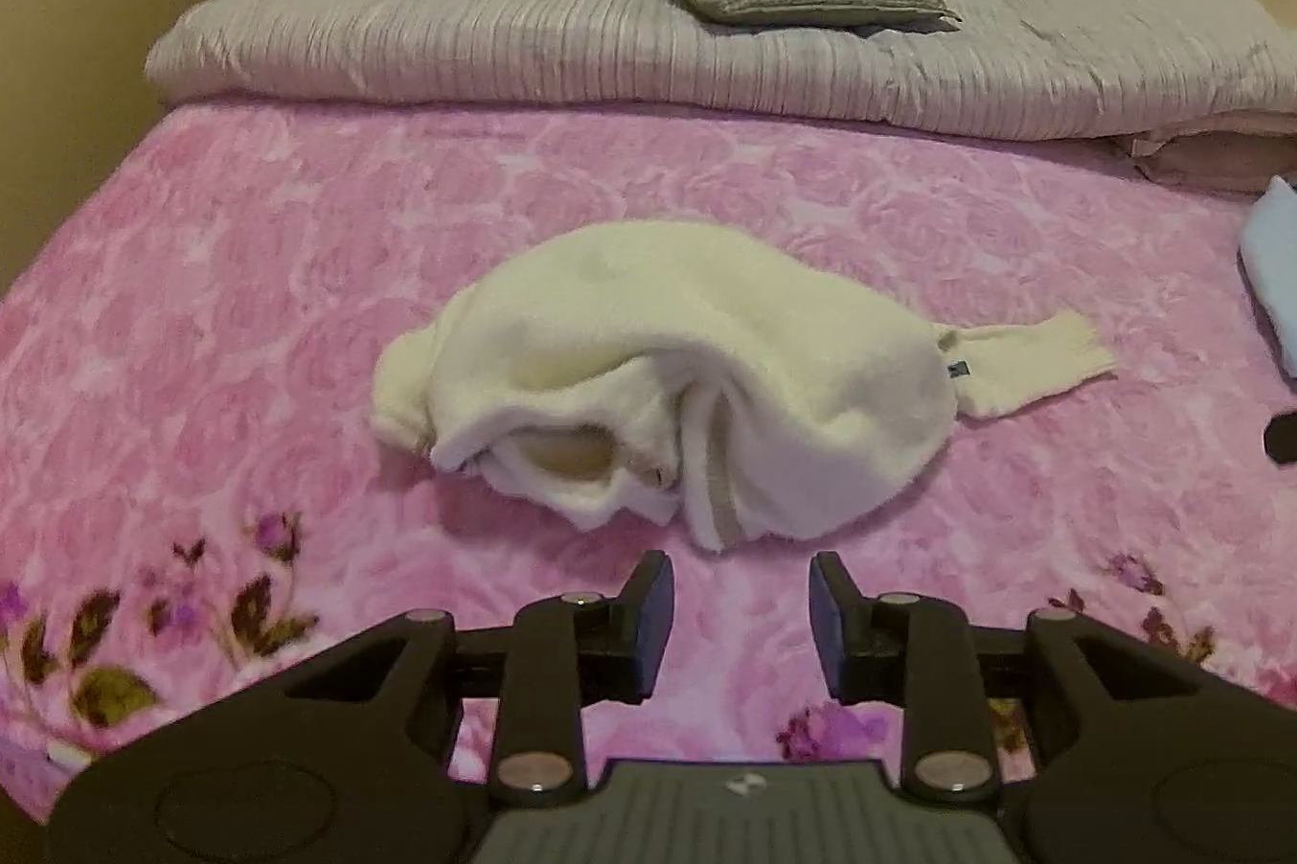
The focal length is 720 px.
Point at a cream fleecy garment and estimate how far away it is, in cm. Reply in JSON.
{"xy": [654, 369], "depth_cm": 41.4}
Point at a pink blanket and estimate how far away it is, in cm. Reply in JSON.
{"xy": [202, 516], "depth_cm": 40.8}
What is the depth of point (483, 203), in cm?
71.2
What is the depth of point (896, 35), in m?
0.916
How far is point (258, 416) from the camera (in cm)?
48.0
